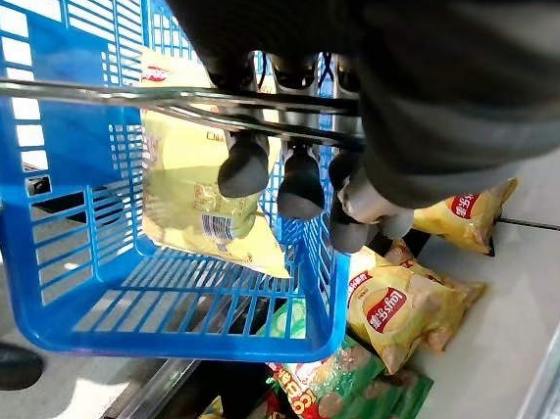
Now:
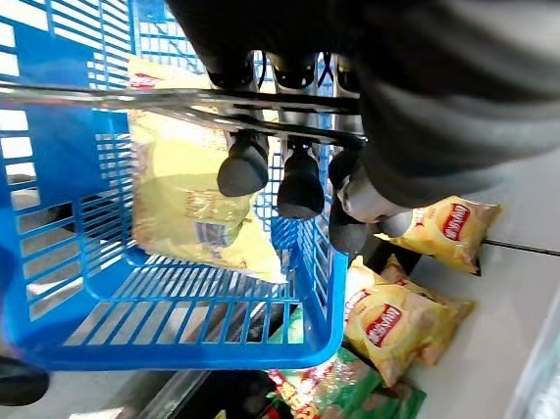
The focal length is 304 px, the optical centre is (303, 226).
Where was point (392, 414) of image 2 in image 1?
[396, 402]
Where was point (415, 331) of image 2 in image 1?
[420, 316]
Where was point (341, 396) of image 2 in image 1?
[340, 384]
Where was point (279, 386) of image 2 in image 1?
[275, 372]
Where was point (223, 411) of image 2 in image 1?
[219, 397]
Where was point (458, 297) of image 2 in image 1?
[469, 279]
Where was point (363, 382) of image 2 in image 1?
[364, 369]
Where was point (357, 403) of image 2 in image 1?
[358, 391]
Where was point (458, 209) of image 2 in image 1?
hidden
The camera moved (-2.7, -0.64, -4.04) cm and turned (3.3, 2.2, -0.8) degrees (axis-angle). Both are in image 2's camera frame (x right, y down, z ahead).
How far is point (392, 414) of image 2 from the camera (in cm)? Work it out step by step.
Match in image 1: (396, 402)
Lens distortion: small
Without the rotation = (396, 402) rotated by (-3.3, -2.2, 0.8) degrees = (384, 425)
Shift in y = 425 - 414 = 11 px
Pixels from centre = 425 - 226 = 199 px
Depth = (focal length · move down - pixels from centre · move ahead) / shift = (304 · (-0.64) - 199 · (-4.04)) / 11 = (-194.56 - (-803.96)) / 11 = 609.4 / 11 = 55.4 cm
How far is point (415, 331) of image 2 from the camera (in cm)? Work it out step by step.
Match in image 1: (420, 316)
Lens distortion: small
Without the rotation = (420, 316) rotated by (-3.3, -2.2, 0.8) degrees = (407, 336)
Shift in x = 407 - 415 = -8 px, too small to triangulate
Estimated depth ≈ 54.7 cm
